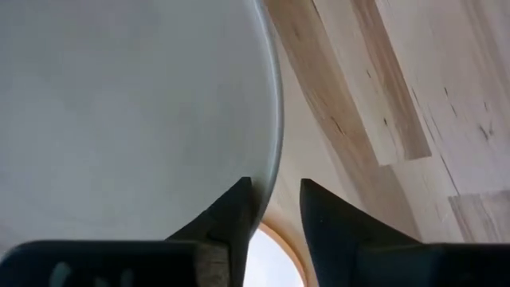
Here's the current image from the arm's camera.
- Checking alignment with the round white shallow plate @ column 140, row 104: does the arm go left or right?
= left
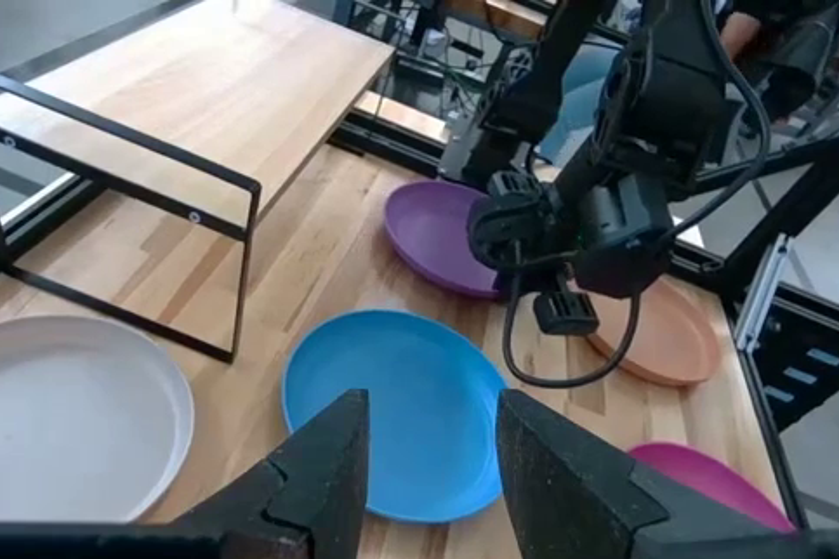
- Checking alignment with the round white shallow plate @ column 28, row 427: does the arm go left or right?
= left
